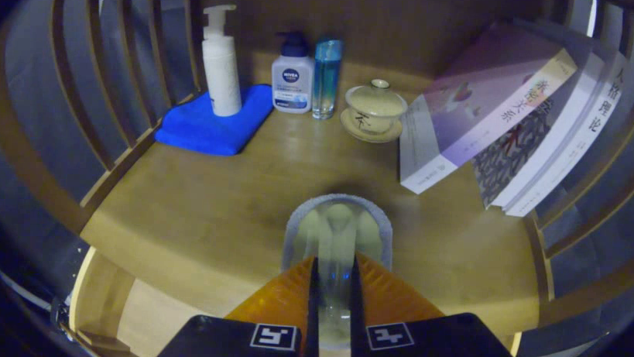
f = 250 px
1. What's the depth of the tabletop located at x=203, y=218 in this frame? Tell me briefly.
About 0.227m from the camera.
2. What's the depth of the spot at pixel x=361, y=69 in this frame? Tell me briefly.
About 0.310m from the camera.
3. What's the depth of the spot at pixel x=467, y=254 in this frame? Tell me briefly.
About 0.202m from the camera.
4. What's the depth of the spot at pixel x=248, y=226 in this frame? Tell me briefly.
About 0.226m from the camera.
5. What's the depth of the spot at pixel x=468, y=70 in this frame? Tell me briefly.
About 0.213m from the camera.
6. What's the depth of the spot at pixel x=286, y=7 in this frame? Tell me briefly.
About 0.258m from the camera.
